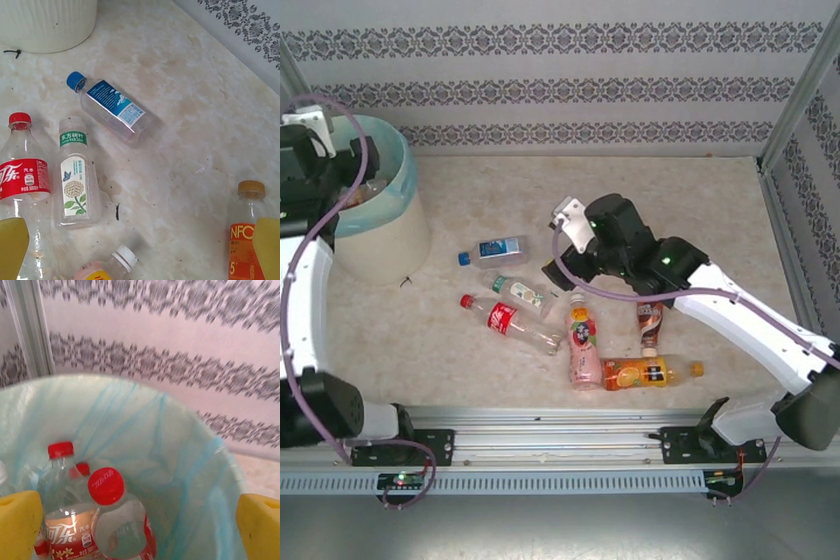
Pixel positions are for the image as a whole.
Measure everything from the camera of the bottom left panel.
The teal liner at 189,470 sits 16 cm from the gripper's fingertips.
